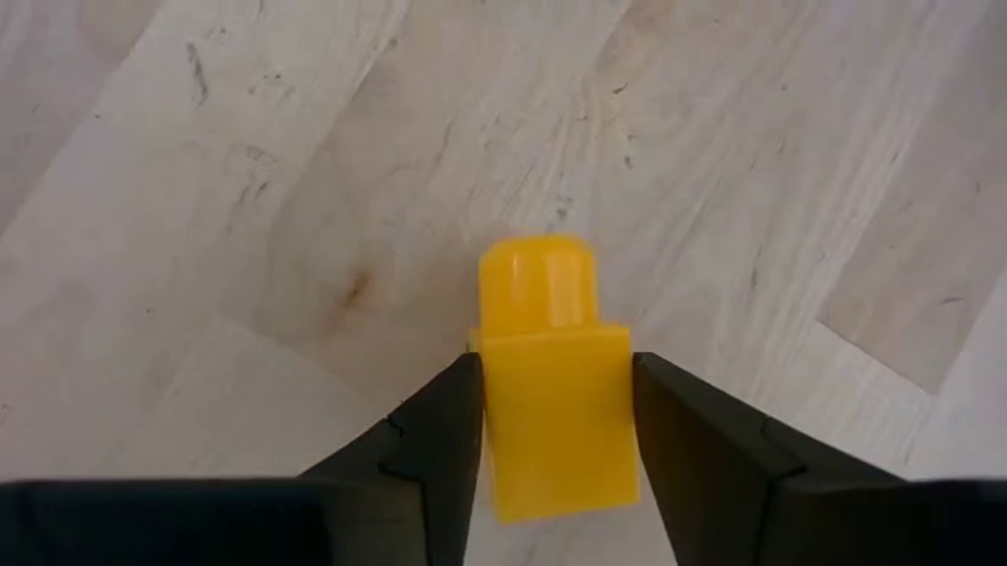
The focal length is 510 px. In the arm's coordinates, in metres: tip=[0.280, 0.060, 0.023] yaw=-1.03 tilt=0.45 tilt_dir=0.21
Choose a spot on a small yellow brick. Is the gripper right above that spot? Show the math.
Small yellow brick: at (549, 392)
Where the gripper would land: (555, 371)
Error right in the picture ≈ -0.002 m
Error up in the picture ≈ -0.003 m
Picture right, in the arm's axes = (cos(yaw), sin(yaw)) = (cos(-1.03), sin(-1.03)) = (0.515, -0.857)
Picture up, in the arm's axes = (-sin(yaw), cos(yaw)) = (0.857, 0.515)
Move = error right × picture right + error up × picture up = -0.002 × (0.515, -0.857) + (-0.003) × (0.857, 0.515) = (-0.004, 0.000) m
Goal = tip + move = (0.280, 0.060) + (-0.004, 0.000) = (0.276, 0.060) m
Length of the move = √((-0.004)² + 0.000²) = 0.004 m
Lined up (within 0.02 m)? 0.004 < 0.02, so yes
